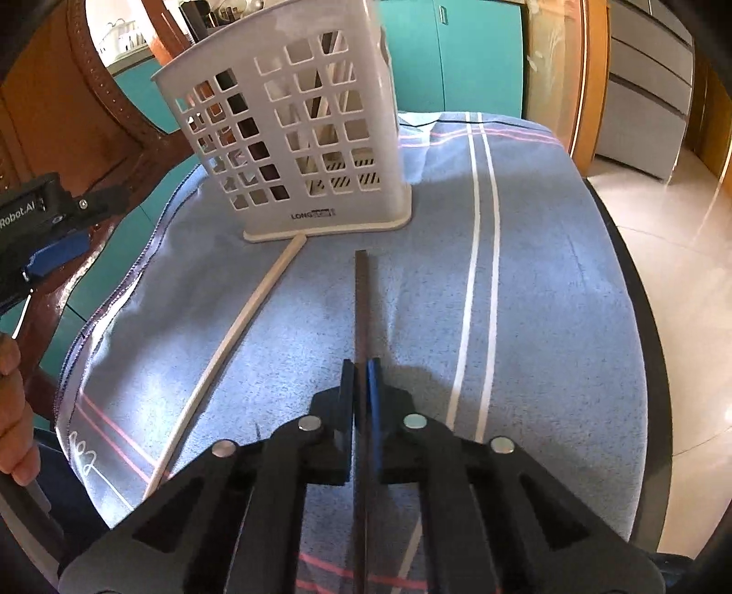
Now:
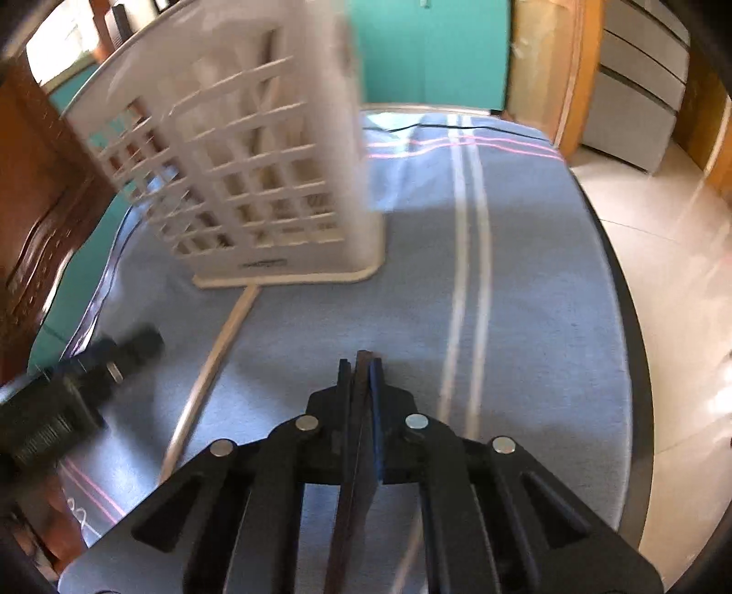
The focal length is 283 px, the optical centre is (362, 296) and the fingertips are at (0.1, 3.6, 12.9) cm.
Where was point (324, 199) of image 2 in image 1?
[369, 153]
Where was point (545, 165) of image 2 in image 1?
[547, 149]
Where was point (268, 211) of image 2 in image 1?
[322, 163]
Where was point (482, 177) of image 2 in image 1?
[491, 155]
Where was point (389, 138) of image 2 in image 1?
[415, 131]
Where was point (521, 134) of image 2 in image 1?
[527, 127]
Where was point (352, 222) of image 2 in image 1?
[390, 173]
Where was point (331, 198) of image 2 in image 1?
[373, 152]
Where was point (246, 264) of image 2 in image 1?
[298, 215]
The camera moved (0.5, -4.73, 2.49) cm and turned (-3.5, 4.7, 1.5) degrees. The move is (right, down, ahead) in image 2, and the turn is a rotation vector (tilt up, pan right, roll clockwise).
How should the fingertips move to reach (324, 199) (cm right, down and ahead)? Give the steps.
In image 1: (369, 153)
Lens distortion: too large to triangulate
Depth ~ 11.3 cm
Right of the camera ~ -1.6 cm
Down from the camera ~ -4.1 cm
From the fingertips = (right, down, depth) - fingertips = (-1.6, -4.1, 11.3) - (0.1, 3.6, 12.9) = (-1.7, -7.7, -1.6) cm
If I closed now, would that point be between the fingertips? no
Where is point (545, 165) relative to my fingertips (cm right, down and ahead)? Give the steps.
In image 1: (547, 149)
Lens distortion: too large to triangulate
Depth ~ 17.0 cm
Right of the camera ~ 14.4 cm
Down from the camera ~ -10.4 cm
From the fingertips = (right, down, depth) - fingertips = (14.4, -10.4, 17.0) - (0.1, 3.6, 12.9) = (14.3, -14.0, 4.1) cm
If I closed now, would that point be between the fingertips? no
